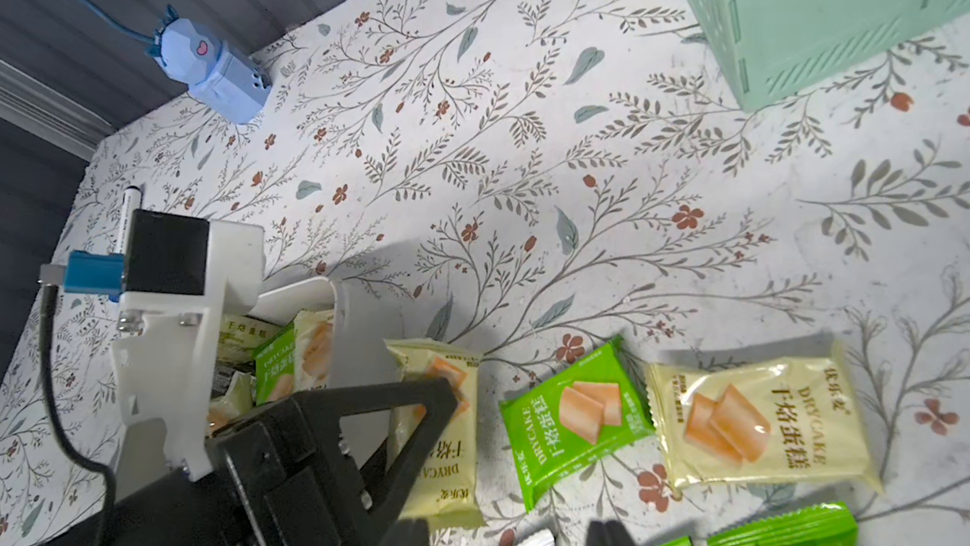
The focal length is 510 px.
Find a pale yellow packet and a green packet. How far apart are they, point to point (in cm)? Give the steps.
Pale yellow packet: pixel (759, 423), depth ≈ 21.4 cm
Green packet: pixel (581, 413), depth ≈ 25.2 cm
Offset in the image plane ≈ 6.9 cm
Depth offset = 25.2 - 21.4 = 3.8 cm
Total distance = sqrt(offset in the image plane^2 + depth offset^2) = sqrt(6.9^2 + 3.8^2) = 7.9 cm
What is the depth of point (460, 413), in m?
0.255
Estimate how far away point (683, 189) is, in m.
0.287
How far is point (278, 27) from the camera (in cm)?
63.3
